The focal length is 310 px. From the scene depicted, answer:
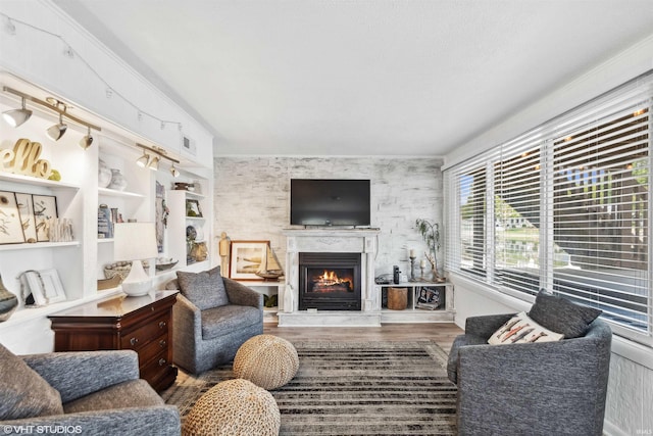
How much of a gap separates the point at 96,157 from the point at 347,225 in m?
3.07

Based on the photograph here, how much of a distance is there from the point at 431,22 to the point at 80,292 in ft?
9.37

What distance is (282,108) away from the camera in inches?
112

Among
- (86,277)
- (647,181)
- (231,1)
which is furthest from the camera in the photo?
(86,277)

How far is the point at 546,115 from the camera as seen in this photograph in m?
2.52

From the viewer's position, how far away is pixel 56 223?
6.94 feet

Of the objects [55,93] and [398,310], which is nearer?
[55,93]

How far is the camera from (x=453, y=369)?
6.72ft

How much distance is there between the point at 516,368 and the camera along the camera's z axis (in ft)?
5.72

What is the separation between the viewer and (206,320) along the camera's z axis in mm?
2842

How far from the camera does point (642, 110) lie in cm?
186

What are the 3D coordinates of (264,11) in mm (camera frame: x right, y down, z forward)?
(-311, -1037, 1557)

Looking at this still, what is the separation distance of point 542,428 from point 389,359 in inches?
58.1

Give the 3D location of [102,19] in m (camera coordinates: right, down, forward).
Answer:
(-1.19, -1.05, 1.64)

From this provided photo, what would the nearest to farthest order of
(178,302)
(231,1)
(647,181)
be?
(231,1) < (647,181) < (178,302)

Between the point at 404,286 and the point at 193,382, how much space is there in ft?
9.38

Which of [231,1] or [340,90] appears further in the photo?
[340,90]

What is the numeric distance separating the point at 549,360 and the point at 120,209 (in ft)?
11.7

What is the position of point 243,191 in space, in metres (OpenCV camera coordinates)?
(-1.28, -0.41, 4.75)

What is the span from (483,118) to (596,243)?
156 centimetres

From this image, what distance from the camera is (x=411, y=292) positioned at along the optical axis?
4.73 metres

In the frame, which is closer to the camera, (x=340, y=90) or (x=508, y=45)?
(x=508, y=45)

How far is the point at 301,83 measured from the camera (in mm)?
2332
